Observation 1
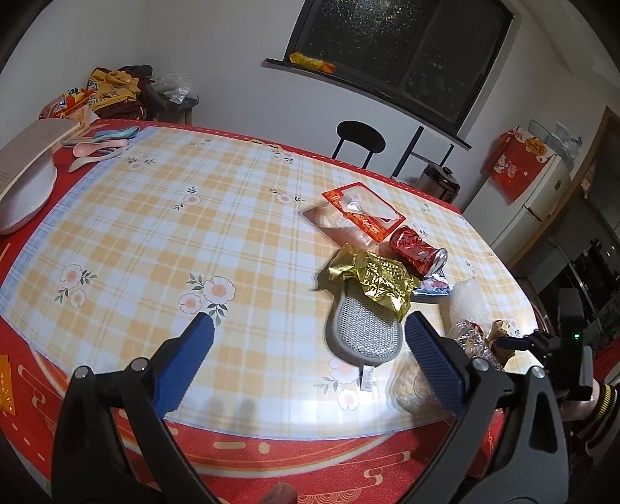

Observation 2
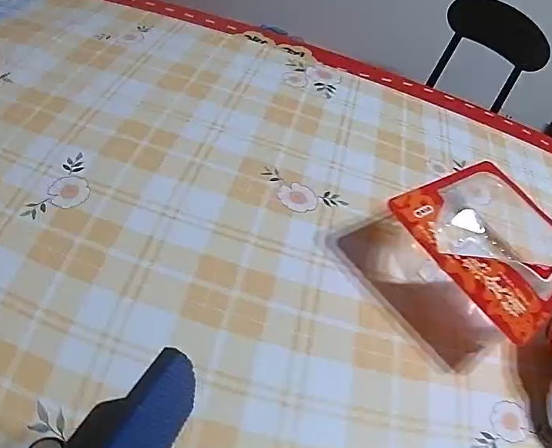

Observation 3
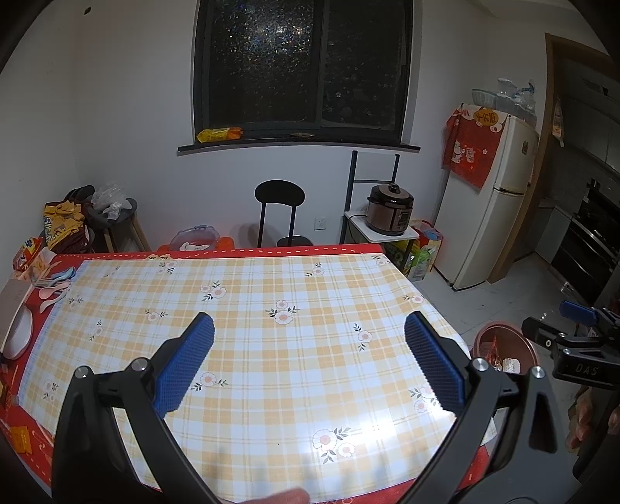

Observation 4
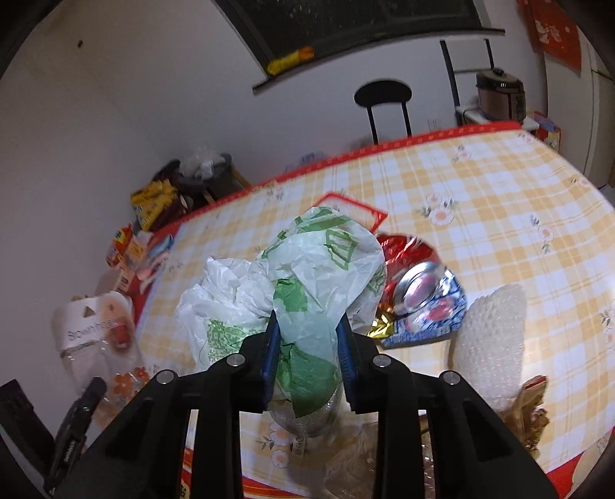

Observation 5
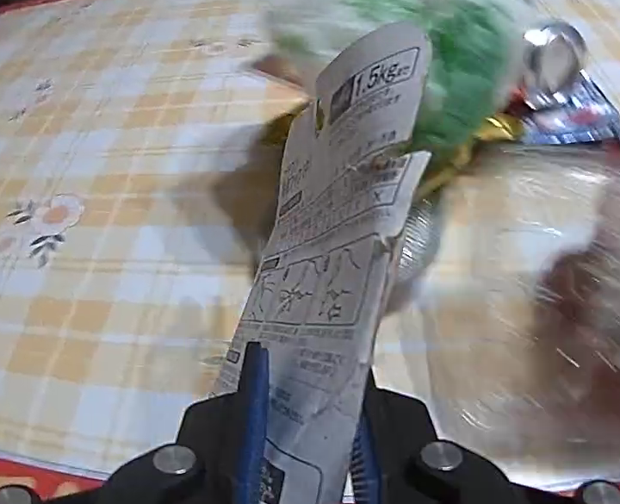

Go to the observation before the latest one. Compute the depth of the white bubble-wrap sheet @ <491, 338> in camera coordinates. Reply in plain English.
The estimated depth of the white bubble-wrap sheet @ <491, 338> from the camera is 15.8 centimetres.
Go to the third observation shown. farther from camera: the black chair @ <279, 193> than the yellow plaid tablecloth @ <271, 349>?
Yes
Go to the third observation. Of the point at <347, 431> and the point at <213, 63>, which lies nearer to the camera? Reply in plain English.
In the depth comparison of the point at <347, 431> and the point at <213, 63>, the closer one is the point at <347, 431>.
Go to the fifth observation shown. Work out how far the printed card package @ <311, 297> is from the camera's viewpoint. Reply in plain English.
The photo places the printed card package @ <311, 297> at a depth of 11.2 centimetres.
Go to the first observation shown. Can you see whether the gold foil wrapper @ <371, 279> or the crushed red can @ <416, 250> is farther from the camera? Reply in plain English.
For the gold foil wrapper @ <371, 279> versus the crushed red can @ <416, 250>, the deeper object is the crushed red can.
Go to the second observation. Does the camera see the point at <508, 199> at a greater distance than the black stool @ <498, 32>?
No
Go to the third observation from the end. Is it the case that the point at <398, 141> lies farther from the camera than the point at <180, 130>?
Yes
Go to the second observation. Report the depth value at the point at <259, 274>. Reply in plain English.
The z-distance from the camera to the point at <259, 274> is 30.2 centimetres.
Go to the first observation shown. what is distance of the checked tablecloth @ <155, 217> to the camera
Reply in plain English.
The checked tablecloth @ <155, 217> is at a depth of 30.5 centimetres.
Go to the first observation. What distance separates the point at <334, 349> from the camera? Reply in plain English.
The camera depth at the point at <334, 349> is 26.3 centimetres.
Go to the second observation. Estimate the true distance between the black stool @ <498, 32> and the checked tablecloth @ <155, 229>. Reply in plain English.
The Euclidean distance from the black stool @ <498, 32> to the checked tablecloth @ <155, 229> measures 90.9 centimetres.
